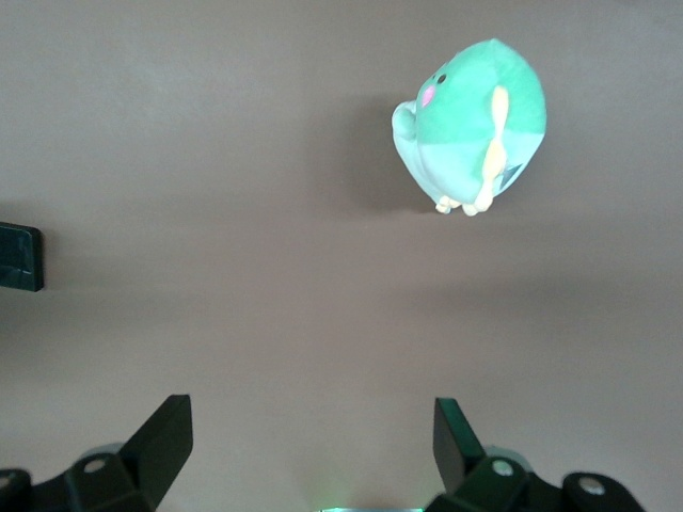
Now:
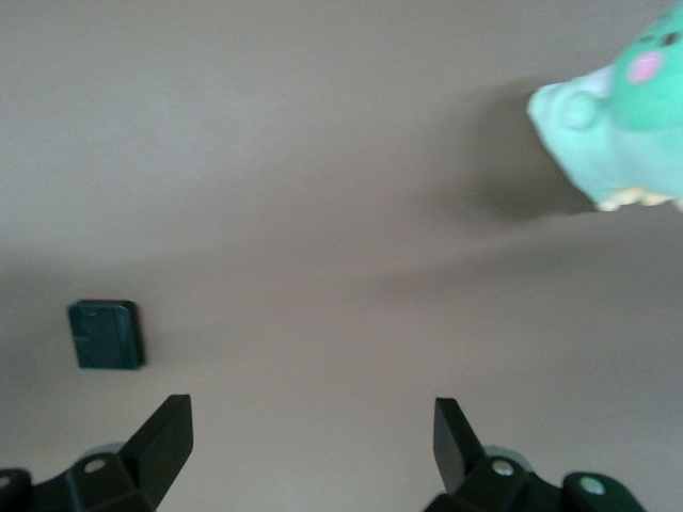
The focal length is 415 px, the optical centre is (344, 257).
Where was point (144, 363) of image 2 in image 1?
[43, 286]
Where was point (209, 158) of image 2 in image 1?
[122, 114]
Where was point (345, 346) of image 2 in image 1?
[222, 296]
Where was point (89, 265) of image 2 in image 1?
[1, 190]
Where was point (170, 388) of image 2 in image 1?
[63, 313]
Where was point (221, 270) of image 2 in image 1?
[121, 213]
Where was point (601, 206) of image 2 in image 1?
[437, 207]
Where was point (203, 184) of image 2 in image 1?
[114, 135]
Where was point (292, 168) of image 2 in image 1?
[193, 134]
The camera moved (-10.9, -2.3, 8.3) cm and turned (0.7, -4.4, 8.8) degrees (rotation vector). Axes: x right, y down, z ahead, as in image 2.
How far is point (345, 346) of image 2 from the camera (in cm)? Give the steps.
In image 1: (222, 296)
Lens distortion: small
Without the rotation = (222, 296) rotated by (-0.7, 4.4, -8.8) degrees = (263, 316)
Disparity in x = 263 − 345 = -82 px
Pixels from centre = 263 − 344 = -81 px
Depth = (focal length × move right − pixels from centre × move ahead) ÷ disparity = (415 × (-10.9) − (-81) × 8.3) ÷ (-82) = (-4523.5 − (-672.3)) ÷ (-82) = -3851.2 ÷ (-82) = 47.0 cm
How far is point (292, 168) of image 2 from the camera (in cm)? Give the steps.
In image 1: (193, 134)
Lens distortion: small
Without the rotation = (193, 134) rotated by (-0.7, 4.4, -8.8) degrees = (212, 164)
Disparity in x = 212 − 292 = -80 px
Pixels from centre = 212 − 344 = -132 px
Depth = (focal length × move right − pixels from centre × move ahead) ÷ disparity = (415 × (-10.9) − (-132) × 8.3) ÷ (-80) = (-4523.5 − (-1095.6)) ÷ (-80) = -3427.9 ÷ (-80) = 42.8 cm
